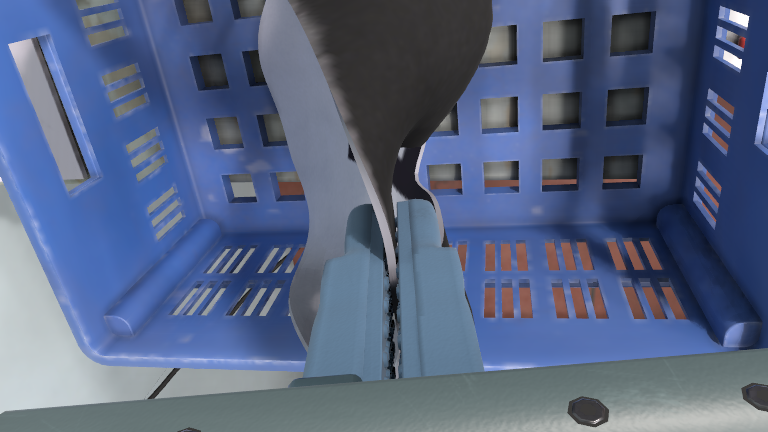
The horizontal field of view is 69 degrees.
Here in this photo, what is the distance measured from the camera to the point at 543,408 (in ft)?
0.23

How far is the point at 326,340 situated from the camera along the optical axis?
10.5 cm

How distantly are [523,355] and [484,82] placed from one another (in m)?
0.19

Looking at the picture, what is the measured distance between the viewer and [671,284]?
345mm

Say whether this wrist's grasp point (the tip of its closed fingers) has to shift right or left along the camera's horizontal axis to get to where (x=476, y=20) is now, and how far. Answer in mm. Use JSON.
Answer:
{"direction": "right", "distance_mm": 22}

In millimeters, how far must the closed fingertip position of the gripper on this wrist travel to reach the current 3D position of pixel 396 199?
121

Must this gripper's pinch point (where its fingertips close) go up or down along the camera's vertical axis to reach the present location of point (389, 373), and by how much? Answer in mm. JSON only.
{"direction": "down", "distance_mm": 25}

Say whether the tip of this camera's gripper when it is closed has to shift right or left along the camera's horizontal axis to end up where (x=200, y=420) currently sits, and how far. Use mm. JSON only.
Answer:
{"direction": "left", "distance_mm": 27}

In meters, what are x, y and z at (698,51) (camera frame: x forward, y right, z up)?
(0.355, 0.200, 0.105)

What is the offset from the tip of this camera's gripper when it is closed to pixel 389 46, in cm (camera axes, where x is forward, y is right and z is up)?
(-2.9, -0.2, 4.6)

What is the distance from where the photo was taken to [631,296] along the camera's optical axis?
1.32 metres

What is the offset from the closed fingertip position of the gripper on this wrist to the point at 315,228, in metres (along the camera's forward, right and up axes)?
(0.189, -0.046, -0.003)

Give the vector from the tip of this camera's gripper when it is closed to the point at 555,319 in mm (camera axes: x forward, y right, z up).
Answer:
(163, 98, -56)

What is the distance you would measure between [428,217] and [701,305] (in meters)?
0.25

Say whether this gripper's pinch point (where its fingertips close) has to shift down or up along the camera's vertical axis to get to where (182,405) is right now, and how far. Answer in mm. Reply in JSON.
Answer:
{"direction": "down", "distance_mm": 21}

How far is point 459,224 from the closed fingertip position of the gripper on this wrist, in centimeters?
28.3

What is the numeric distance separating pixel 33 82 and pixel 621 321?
1.561 ft

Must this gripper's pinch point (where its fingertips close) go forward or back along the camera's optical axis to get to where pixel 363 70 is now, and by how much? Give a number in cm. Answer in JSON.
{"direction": "back", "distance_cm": 3.1}

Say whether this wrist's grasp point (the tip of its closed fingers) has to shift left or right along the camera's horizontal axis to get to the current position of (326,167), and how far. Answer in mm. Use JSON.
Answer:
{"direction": "left", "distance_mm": 40}

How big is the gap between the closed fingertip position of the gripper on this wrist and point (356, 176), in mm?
166
